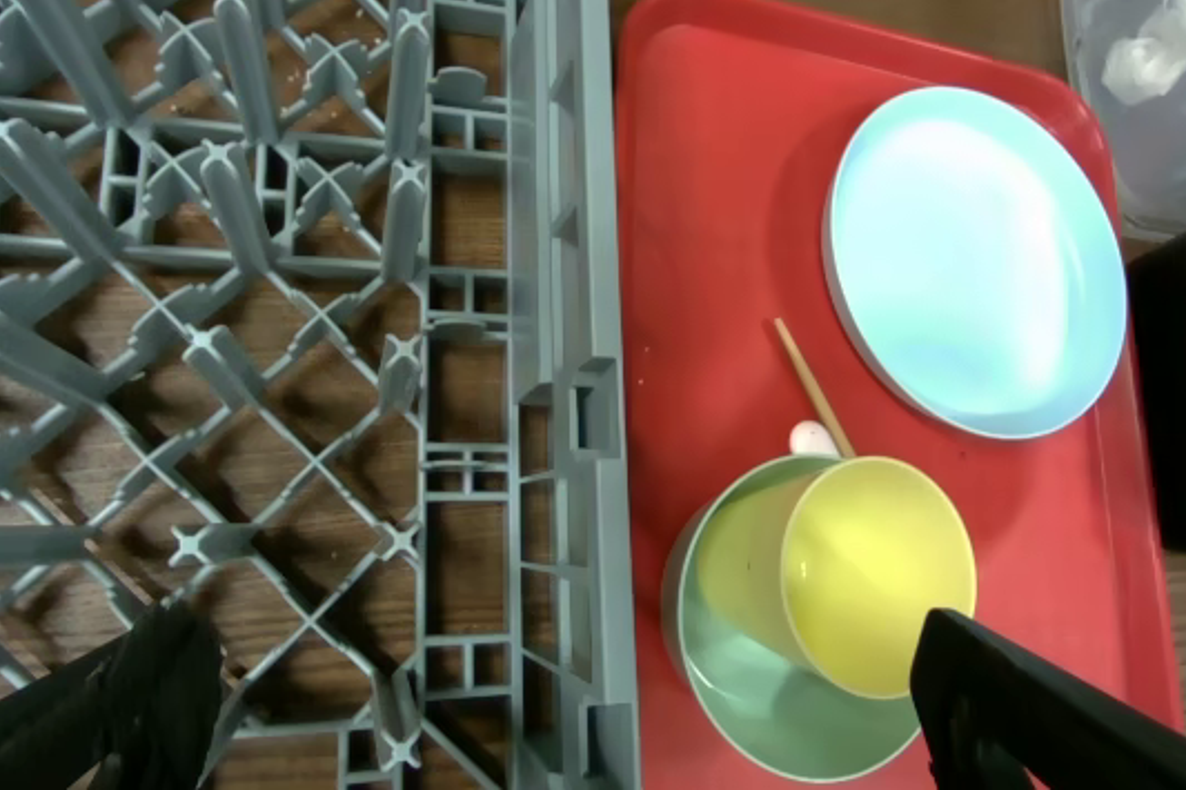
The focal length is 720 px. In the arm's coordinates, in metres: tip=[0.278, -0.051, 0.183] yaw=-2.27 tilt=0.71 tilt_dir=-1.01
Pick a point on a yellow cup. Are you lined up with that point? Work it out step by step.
Yellow cup: pixel (835, 553)
Where the gripper would land, going straight down: (433, 579)
Offset right in the picture ≈ 0.132 m
Offset up in the picture ≈ 0.011 m
Picture right, in the arm's axes = (cos(yaw), sin(yaw)) = (cos(-2.27), sin(-2.27)) = (-0.644, -0.765)
Picture up, in the arm's axes = (-sin(yaw), cos(yaw)) = (0.765, -0.644)
Move = offset right × picture right + offset up × picture up = 0.132 × (-0.644, -0.765) + 0.011 × (0.765, -0.644) = (-0.077, -0.108) m
Target = tip + move = (0.278, -0.051) + (-0.077, -0.108) = (0.201, -0.159) m
Distance to move = √((-0.077)² + (-0.108)²) = 0.133 m
Lined up (within 0.02 m)? 0.133 ≥ 0.02, so no
